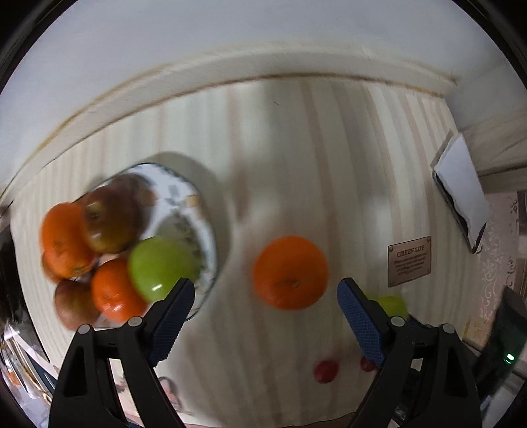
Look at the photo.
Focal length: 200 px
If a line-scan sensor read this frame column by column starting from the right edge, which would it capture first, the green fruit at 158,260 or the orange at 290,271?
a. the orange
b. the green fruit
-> a
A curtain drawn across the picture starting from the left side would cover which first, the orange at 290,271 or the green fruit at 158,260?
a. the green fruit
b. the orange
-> a
